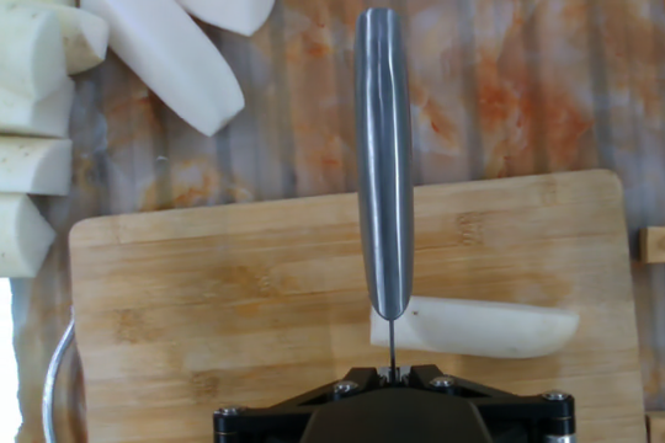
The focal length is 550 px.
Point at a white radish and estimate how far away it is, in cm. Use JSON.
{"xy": [445, 325], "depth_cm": 32.2}
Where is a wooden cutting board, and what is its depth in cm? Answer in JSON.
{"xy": [223, 305], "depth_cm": 33.9}
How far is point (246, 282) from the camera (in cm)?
33.9
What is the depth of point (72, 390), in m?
0.35
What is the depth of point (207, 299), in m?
0.34
